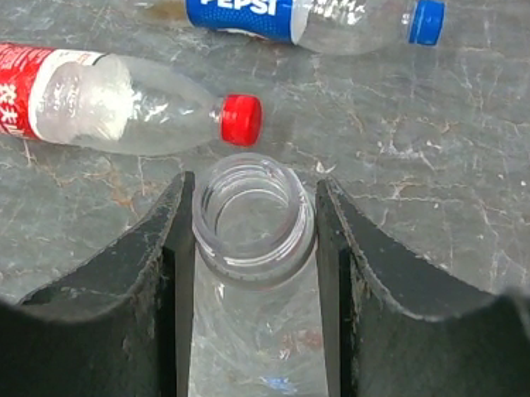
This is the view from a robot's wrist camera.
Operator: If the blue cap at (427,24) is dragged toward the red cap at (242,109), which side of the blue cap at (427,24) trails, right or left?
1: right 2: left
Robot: 1: right
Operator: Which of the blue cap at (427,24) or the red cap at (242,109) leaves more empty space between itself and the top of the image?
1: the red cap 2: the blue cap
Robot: 1: the red cap
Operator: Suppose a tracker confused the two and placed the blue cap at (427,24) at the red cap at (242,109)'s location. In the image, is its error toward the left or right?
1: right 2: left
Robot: 2: left
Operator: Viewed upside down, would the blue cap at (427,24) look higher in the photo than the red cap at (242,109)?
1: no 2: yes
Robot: 1: no
